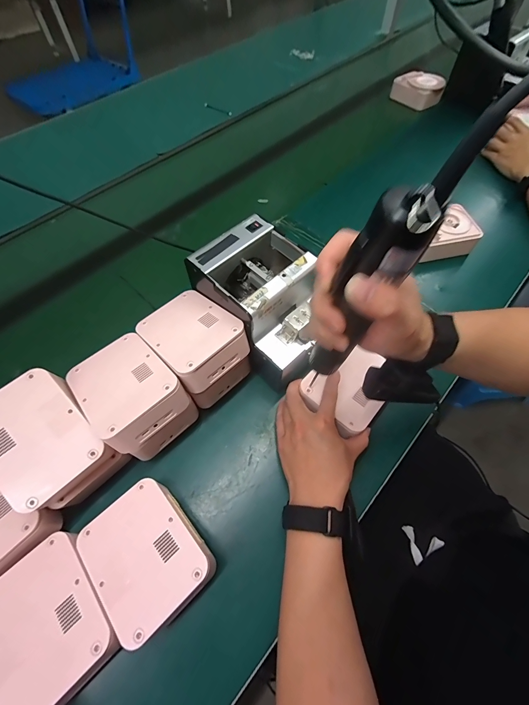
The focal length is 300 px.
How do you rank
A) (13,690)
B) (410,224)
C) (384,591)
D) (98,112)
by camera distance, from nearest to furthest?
1. (410,224)
2. (13,690)
3. (384,591)
4. (98,112)

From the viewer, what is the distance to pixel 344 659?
0.848 ft

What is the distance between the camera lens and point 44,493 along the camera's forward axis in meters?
0.307

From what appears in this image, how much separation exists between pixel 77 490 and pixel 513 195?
0.965 meters

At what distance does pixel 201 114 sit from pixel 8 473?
1015 millimetres

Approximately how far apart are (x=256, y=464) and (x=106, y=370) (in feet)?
0.743

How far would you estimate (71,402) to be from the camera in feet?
1.100

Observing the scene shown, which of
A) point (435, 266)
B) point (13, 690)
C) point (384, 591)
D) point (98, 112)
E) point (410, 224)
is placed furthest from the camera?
point (98, 112)

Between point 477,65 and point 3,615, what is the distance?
1351 mm

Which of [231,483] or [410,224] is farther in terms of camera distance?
[231,483]

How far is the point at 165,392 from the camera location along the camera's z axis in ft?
1.082

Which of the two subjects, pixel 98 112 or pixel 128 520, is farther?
pixel 98 112

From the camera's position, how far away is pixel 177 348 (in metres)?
0.360

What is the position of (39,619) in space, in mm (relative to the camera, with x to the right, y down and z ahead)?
(-216, 256, 290)

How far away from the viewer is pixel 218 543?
36.2cm

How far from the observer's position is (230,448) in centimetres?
41.9

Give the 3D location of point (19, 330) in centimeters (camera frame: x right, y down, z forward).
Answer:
(-48.3, -4.4, 59.8)

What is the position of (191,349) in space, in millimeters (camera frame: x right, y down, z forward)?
(-85, -3, 354)

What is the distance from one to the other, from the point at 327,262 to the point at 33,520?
396 millimetres

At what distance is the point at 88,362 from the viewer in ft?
1.228

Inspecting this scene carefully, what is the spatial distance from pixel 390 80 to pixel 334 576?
1.228 metres

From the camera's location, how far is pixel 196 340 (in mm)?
364

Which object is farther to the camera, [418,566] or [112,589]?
[418,566]
